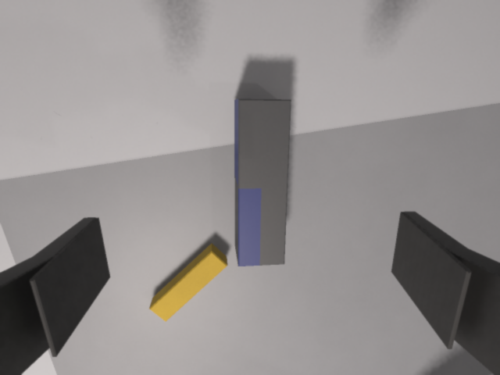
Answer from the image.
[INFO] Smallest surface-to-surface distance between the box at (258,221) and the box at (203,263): 1.1 cm
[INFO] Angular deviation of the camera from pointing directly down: 16 deg
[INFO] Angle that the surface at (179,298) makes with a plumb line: 90 deg
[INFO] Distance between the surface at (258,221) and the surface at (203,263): 5.6 cm
